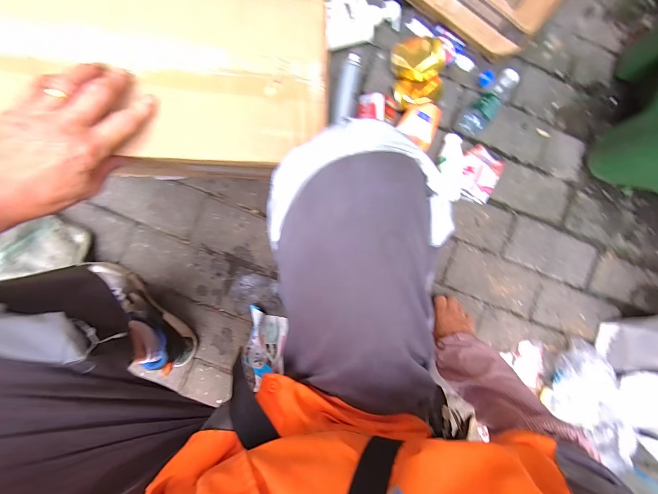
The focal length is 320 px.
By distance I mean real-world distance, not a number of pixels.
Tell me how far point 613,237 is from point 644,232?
0.086m

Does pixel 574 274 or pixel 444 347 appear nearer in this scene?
pixel 444 347

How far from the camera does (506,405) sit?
0.432 meters

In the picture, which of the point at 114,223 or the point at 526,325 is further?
the point at 526,325

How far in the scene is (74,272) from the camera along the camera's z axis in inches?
17.51

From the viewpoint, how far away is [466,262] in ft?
2.435

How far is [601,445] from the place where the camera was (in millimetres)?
694

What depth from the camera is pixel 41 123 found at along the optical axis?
277 mm

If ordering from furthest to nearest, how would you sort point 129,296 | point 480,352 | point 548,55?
1. point 548,55
2. point 129,296
3. point 480,352

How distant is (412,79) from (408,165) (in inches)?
22.05

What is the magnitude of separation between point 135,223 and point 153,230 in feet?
0.142

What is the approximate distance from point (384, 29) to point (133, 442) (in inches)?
34.22

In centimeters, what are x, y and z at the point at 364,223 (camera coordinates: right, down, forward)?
(2.6, -1.7, 23.8)

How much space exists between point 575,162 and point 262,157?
31.11 inches

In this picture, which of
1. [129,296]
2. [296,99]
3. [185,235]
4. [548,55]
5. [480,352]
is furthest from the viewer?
[548,55]

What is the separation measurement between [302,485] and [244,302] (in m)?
0.518

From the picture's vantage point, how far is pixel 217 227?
69.5 cm

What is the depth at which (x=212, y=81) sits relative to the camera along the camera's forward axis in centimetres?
35.7

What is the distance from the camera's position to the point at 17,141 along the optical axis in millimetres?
271

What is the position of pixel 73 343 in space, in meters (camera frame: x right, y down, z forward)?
(-0.252, 0.095, 0.310)

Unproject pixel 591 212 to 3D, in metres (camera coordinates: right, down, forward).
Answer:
(0.636, -0.084, 0.764)

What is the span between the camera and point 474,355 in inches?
21.92

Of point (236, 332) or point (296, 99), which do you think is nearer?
point (296, 99)
